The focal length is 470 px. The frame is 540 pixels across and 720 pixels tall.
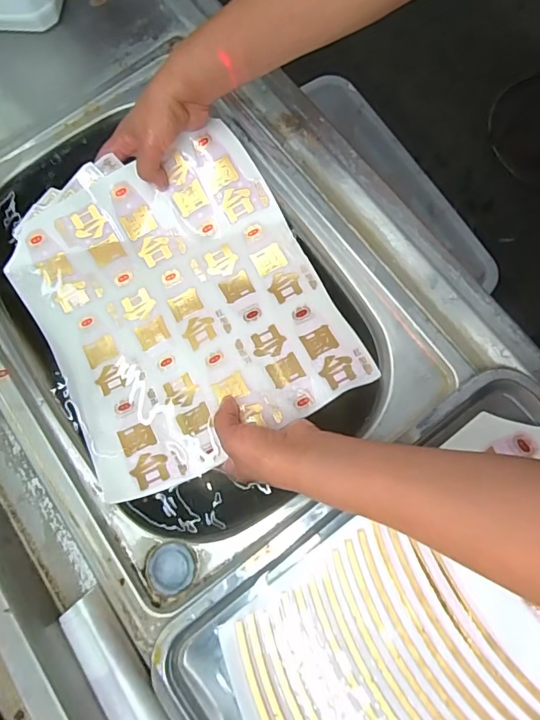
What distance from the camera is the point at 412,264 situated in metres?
0.437

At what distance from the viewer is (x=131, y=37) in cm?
48.9

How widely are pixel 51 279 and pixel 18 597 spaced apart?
284mm

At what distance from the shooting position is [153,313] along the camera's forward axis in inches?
18.42

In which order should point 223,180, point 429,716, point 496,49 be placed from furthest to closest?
point 496,49, point 223,180, point 429,716

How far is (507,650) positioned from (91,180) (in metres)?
0.533

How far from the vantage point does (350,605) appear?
38.3cm

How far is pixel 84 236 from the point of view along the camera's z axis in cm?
45.6

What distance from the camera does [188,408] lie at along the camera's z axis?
1.452ft

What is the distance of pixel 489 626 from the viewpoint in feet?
1.265

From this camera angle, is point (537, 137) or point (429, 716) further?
point (537, 137)

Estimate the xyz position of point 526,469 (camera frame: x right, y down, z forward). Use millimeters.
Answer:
(146, 62, 283)

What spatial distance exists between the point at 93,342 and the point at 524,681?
1.487 feet

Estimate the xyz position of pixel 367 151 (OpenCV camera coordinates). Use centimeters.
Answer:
(21.0, -45.5, 100.4)

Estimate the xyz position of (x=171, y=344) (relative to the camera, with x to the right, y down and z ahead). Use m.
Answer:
(-0.100, -0.017, 0.461)

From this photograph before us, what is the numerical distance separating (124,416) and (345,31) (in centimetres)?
37.1

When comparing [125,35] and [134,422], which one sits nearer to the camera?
[134,422]

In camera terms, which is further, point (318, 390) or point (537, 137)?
point (537, 137)

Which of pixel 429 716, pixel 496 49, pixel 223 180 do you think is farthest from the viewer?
pixel 496 49

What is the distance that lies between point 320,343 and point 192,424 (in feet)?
0.472

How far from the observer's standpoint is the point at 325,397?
43.9 cm

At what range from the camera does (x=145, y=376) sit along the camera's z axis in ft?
1.484

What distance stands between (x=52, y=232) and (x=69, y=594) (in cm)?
33.8
